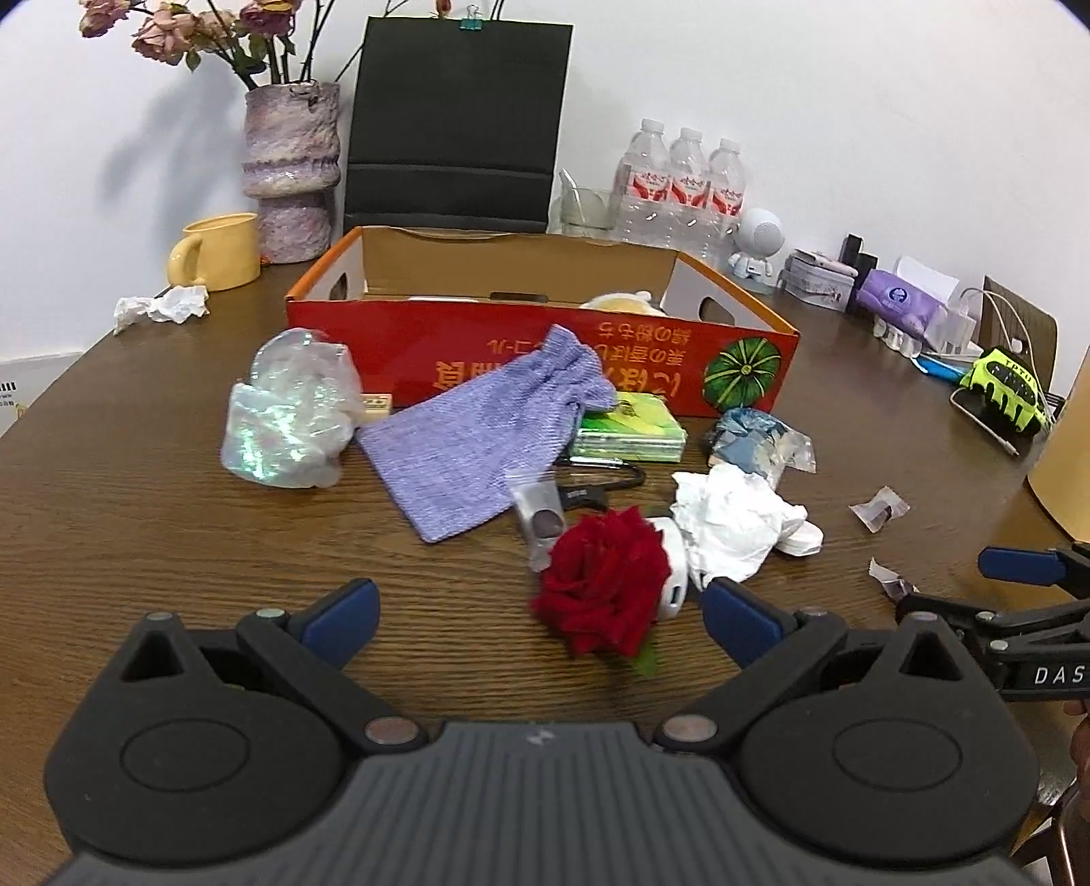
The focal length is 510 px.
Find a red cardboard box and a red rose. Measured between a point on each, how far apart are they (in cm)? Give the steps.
Red cardboard box: pixel (429, 309), depth ≈ 26.7 cm
Red rose: pixel (603, 583), depth ≈ 16.9 cm
Offset across the image ≈ 14.9 cm
Depth offset = 26.7 - 16.9 = 9.8 cm
Total distance = √(offset across the image² + depth offset²) = √(14.9² + 9.8²) = 17.8 cm
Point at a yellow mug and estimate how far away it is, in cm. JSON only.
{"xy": [217, 253], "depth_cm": 44.7}
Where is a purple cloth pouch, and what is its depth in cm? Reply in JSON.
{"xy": [887, 296], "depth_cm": 61.3}
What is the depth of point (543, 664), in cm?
17.7
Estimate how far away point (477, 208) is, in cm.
56.6
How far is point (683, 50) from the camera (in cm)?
55.2
